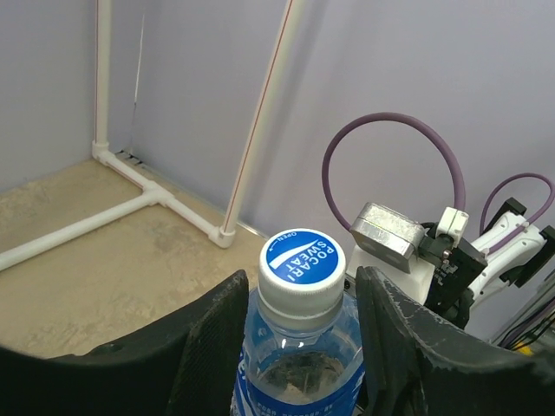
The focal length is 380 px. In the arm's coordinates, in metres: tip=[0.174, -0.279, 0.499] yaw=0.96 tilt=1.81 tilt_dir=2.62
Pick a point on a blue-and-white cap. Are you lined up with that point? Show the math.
Blue-and-white cap: pixel (302, 256)
Where the gripper would land if it went straight down: below the image
Error right in the image ≈ -0.009 m
Error up in the image ≈ -0.016 m, after correcting for the viewing angle (in raw pixels, the point is above the landing spot)
Image right, in the arm's axes = (cos(yaw), sin(yaw)) = (cos(0.96), sin(0.96)) = (0.574, 0.819)
Image up, in the arm's axes = (-sin(yaw), cos(yaw)) = (-0.819, 0.574)
Move = error right · image right + error up · image up = -0.009 · (0.574, 0.819) + (-0.016) · (-0.819, 0.574) = (0.008, -0.017) m
New position = tip + move = (0.174, -0.279) + (0.008, -0.017) = (0.182, -0.296) m
Length of the move = √(0.008² + (-0.017)²) = 0.019 m
Lined up (within 0.02 m)? 0.019 < 0.02, so yes
